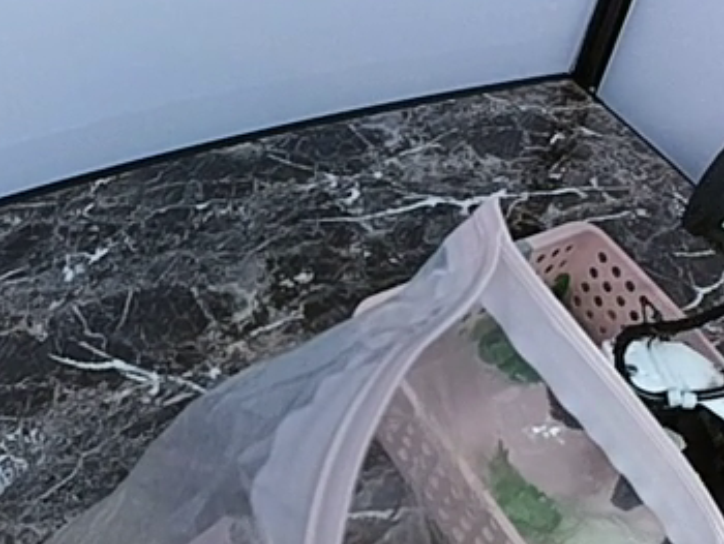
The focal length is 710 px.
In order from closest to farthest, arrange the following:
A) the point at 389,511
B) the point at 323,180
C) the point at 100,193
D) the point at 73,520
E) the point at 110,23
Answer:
the point at 73,520, the point at 389,511, the point at 110,23, the point at 100,193, the point at 323,180

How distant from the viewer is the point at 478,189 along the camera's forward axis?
0.64m

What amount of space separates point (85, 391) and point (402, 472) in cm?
21.0

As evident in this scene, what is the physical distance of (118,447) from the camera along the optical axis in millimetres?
411

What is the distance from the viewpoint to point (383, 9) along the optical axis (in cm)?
65.5

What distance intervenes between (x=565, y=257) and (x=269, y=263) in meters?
0.22

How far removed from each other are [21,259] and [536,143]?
502mm

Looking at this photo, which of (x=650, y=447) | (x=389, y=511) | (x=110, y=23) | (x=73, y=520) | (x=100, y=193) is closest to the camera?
(x=650, y=447)

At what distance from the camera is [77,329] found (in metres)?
0.47

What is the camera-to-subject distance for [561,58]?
2.781ft

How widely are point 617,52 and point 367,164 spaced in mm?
422

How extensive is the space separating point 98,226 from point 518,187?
37.5 centimetres

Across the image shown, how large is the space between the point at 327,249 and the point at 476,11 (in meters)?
0.34

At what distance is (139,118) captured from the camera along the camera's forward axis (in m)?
0.60

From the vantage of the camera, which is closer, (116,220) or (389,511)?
(389,511)

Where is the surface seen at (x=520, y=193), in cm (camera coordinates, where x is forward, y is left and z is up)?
(64.6, -14.7, 7.3)

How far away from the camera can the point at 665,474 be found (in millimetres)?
141

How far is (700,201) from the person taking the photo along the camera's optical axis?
0.984 feet

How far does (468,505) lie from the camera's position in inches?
14.24

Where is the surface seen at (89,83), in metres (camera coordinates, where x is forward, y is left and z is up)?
(0.546, 0.223, 0.158)

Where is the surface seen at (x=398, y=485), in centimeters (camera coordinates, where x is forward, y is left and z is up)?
(42.1, -2.3, -13.0)

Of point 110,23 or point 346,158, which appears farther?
point 346,158

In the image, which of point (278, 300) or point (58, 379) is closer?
point (58, 379)
